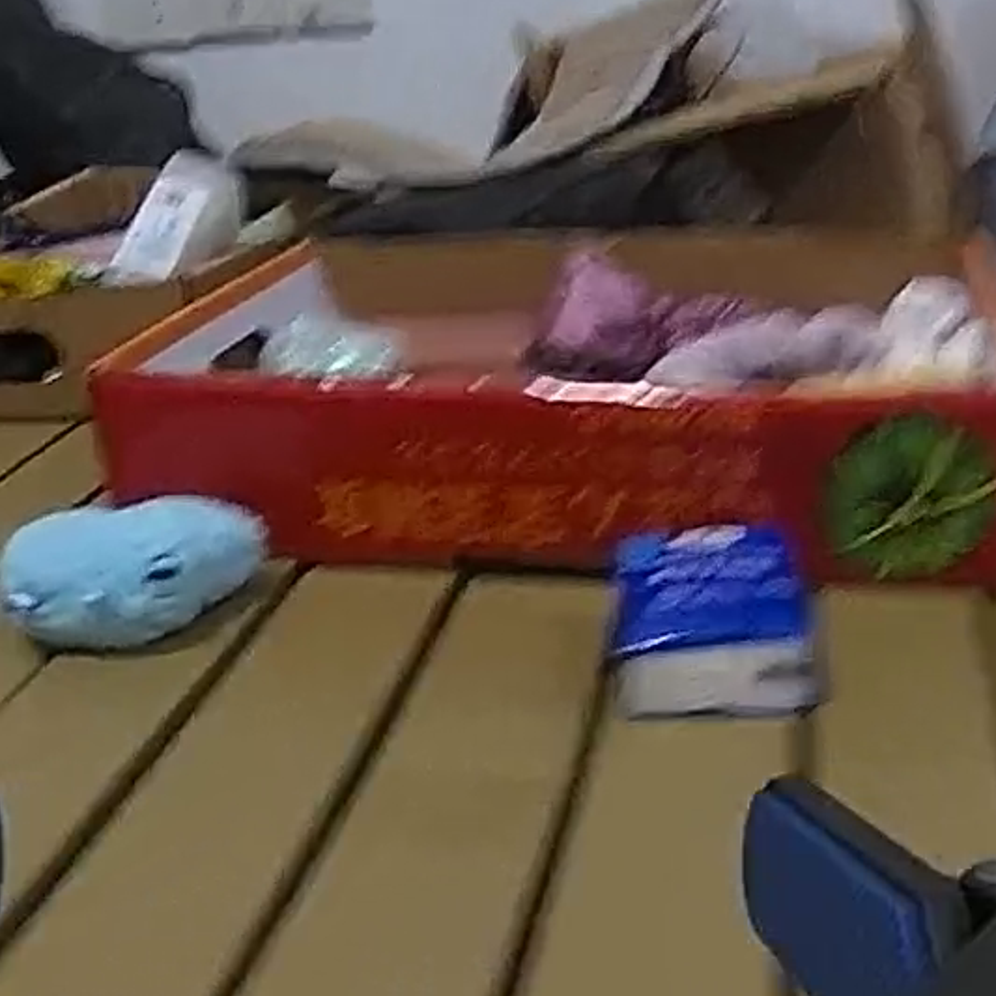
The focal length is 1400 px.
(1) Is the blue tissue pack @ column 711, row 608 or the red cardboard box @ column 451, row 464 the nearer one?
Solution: the blue tissue pack
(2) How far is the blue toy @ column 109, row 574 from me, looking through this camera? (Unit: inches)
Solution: 16.9in
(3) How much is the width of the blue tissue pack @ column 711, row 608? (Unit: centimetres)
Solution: 5.6cm
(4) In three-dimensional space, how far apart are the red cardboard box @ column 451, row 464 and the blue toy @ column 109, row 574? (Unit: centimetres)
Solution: 11.7cm
